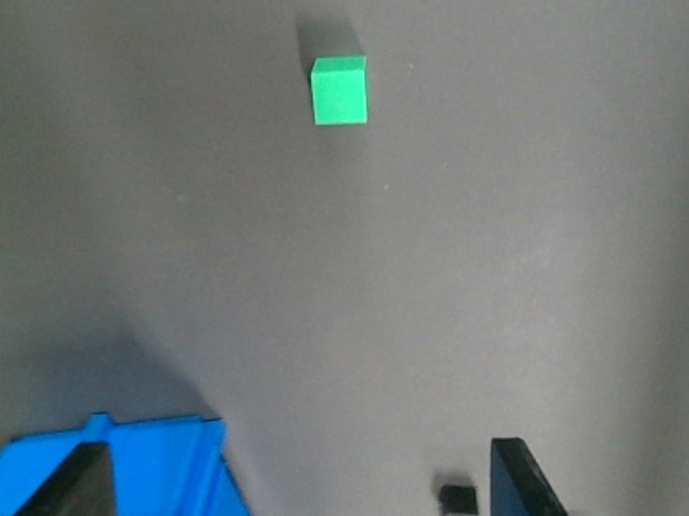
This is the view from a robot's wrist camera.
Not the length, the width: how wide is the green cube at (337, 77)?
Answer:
3.6 cm.
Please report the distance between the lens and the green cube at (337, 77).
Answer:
42.2 cm.
